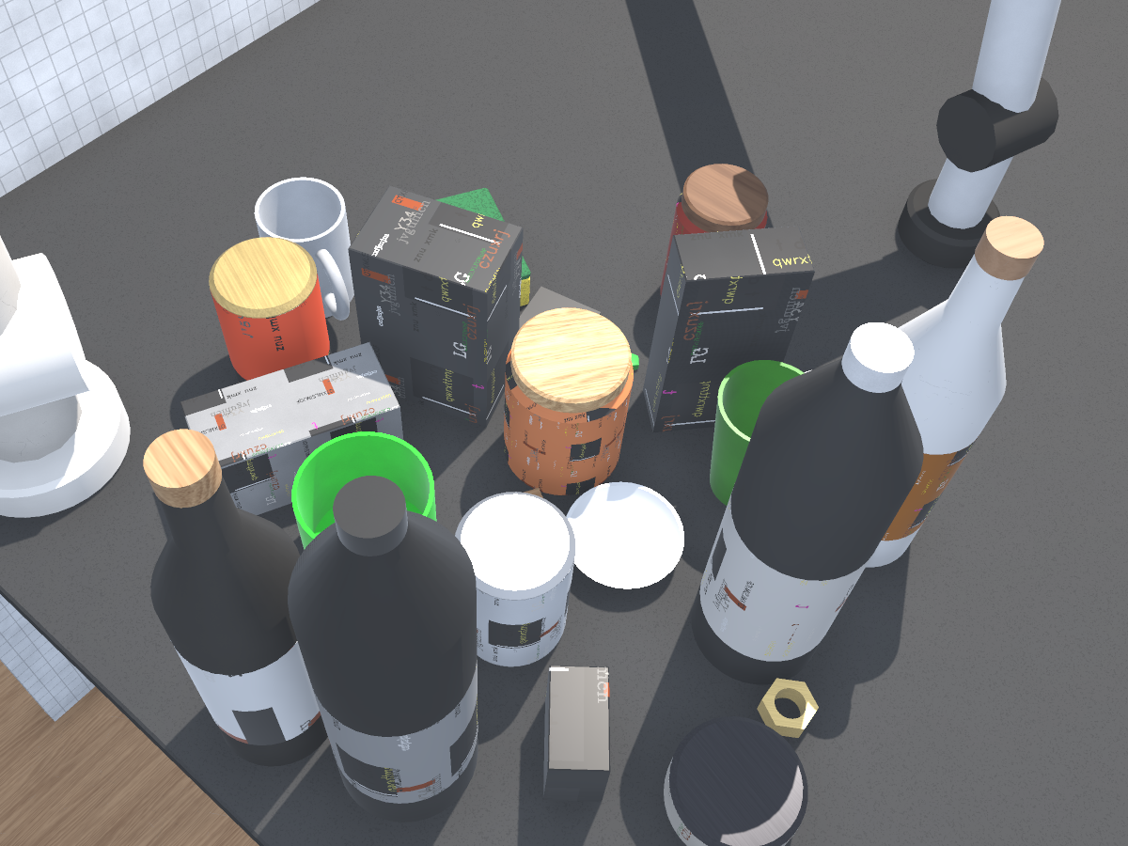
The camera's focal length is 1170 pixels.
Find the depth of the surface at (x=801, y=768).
71.8 cm
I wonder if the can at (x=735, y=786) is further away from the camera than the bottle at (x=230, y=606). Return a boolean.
true
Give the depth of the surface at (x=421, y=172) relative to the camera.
103.2 cm
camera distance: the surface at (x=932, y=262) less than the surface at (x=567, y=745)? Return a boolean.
false
